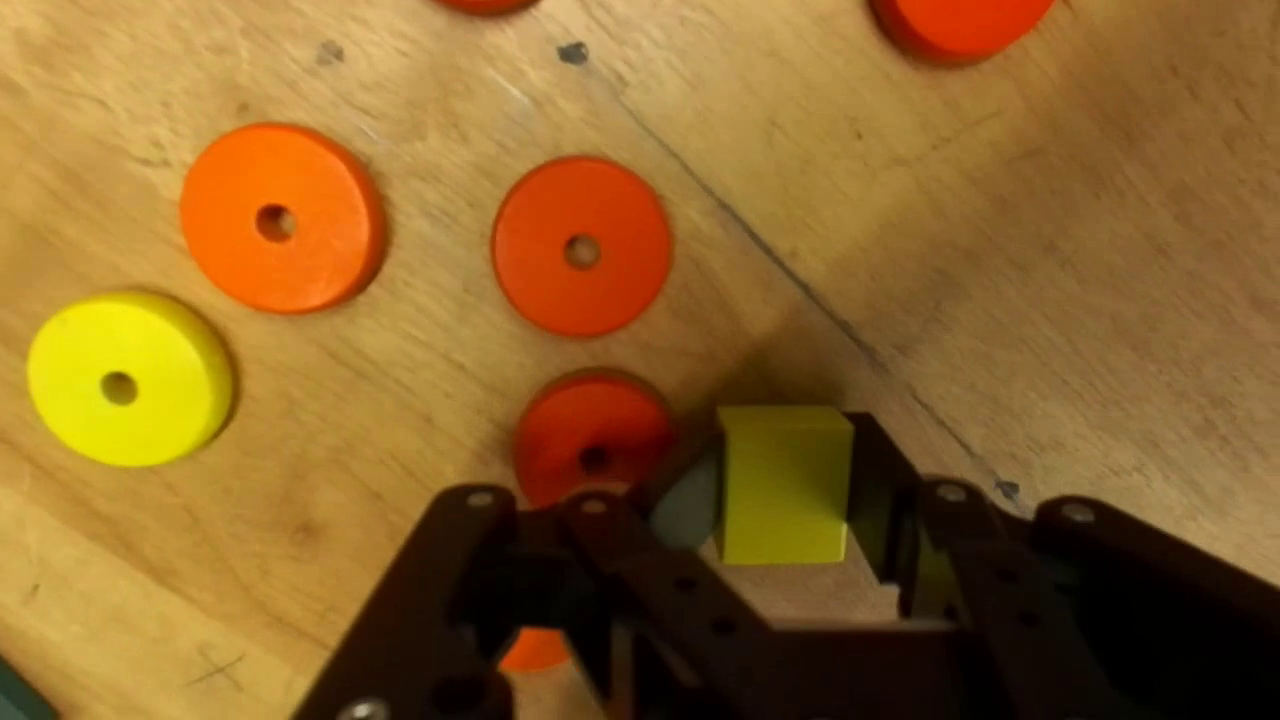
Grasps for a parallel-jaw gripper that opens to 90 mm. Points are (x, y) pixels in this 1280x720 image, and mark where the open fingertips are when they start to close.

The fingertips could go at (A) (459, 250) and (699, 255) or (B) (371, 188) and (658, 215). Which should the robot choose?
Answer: A

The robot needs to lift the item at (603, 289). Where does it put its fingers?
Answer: [[439, 237], [717, 253]]

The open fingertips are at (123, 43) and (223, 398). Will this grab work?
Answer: No

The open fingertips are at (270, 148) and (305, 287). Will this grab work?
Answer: No

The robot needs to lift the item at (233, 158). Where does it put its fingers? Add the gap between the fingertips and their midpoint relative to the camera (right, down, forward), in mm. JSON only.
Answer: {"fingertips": [[237, 65], [343, 356]], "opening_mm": 59, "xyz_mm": [-70, -29, 147]}

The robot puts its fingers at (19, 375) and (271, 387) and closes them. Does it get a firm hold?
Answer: Yes

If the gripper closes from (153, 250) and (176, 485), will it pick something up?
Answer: Yes

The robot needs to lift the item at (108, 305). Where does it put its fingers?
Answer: [[54, 248], [230, 487]]

